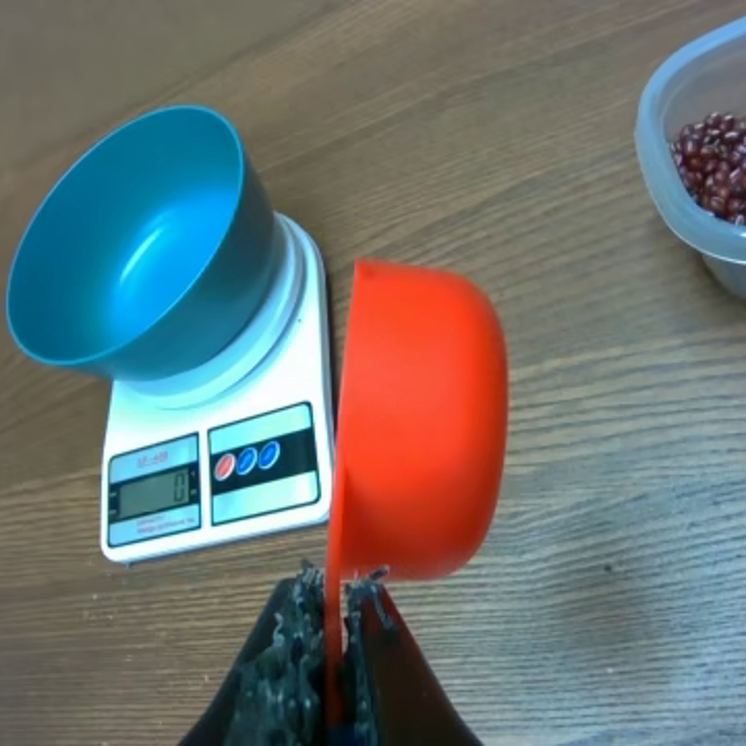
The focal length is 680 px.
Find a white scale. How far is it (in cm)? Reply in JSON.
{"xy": [218, 432], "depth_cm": 38.2}
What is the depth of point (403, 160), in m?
0.442
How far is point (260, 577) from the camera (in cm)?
35.4
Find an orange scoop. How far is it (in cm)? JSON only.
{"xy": [421, 423], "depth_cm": 9.9}
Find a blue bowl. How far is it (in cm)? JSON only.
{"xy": [150, 257], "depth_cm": 44.3}
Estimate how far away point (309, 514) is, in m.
0.341
